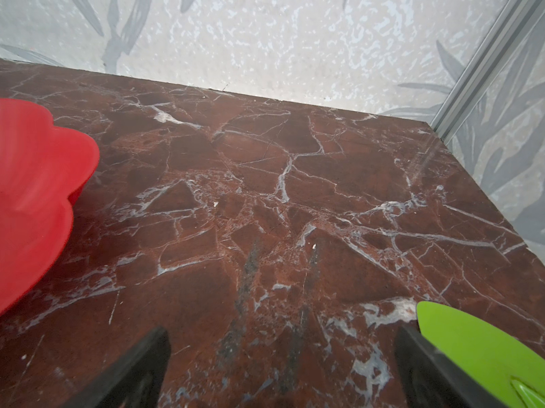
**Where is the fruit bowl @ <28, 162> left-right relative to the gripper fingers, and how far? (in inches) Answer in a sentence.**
In the left-right direction, the fruit bowl @ <28, 162> is displaced from the claw by 8.3 in to the left.

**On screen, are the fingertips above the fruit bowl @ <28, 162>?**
No.

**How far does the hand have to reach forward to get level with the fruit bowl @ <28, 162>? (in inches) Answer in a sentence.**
The along-axis distance from the fingertips to the fruit bowl @ <28, 162> works out to 5.1 in.

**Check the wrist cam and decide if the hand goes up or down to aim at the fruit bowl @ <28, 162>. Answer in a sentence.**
Going by the hand-eye camera, the hand must shift toward the fruit bowl @ <28, 162> up.

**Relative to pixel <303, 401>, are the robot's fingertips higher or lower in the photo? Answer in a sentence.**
The robot's fingertips are higher in the photo.

